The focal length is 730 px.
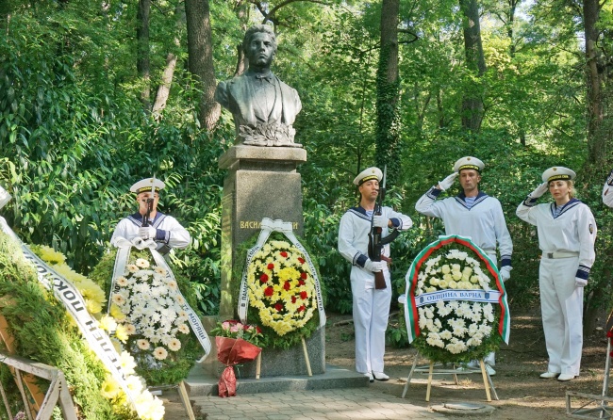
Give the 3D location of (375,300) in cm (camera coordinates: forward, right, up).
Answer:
(829, 78, -103)

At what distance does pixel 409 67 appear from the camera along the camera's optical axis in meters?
21.0

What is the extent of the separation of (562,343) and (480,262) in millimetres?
1894

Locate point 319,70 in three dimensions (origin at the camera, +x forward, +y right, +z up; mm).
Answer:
(24109, 419, 4606)

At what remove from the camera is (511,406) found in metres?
6.99

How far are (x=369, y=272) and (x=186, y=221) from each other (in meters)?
4.45

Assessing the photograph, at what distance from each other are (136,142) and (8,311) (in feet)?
33.0

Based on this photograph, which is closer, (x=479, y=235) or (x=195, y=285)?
(x=479, y=235)

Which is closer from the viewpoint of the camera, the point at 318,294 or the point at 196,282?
the point at 318,294

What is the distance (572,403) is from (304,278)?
291 centimetres

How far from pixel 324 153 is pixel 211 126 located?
5475 mm

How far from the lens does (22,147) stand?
401 inches

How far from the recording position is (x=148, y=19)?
70.7 feet

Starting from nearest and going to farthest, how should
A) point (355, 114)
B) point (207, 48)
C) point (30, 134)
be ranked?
1. point (30, 134)
2. point (207, 48)
3. point (355, 114)

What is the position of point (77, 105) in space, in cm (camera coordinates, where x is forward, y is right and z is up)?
(1102, -344, 157)

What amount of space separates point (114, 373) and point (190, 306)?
8.84ft

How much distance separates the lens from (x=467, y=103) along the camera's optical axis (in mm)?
21953

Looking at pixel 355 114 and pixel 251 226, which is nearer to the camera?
pixel 251 226

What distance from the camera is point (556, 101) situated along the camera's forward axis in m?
11.0

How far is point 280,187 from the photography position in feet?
26.4

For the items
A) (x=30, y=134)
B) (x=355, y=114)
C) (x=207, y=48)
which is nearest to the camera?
(x=30, y=134)

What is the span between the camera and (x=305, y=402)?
22.2 ft

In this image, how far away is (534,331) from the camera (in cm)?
1128
